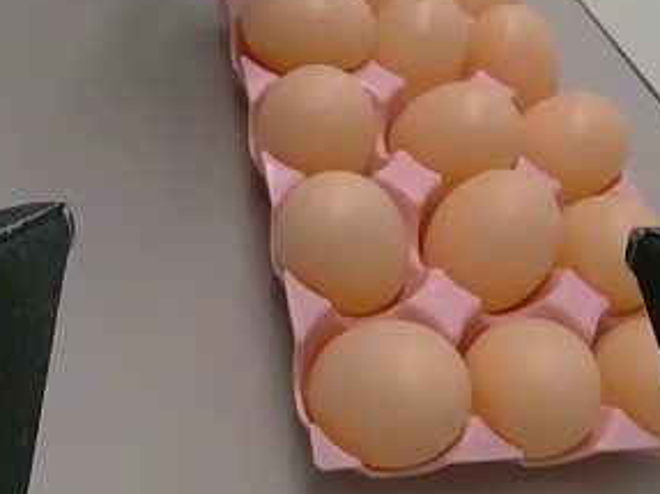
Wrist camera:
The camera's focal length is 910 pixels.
What depth would a depth sensor at the camera report for the point at 504,173 in inches?

11.6 inches.

Please report the distance between the lens and the point at 26,104. Report lengths in inches.

12.4 inches.

Please tell me the depth of the point at 403,201 as seen from the camera. Report lengths in inches.

11.5 inches.

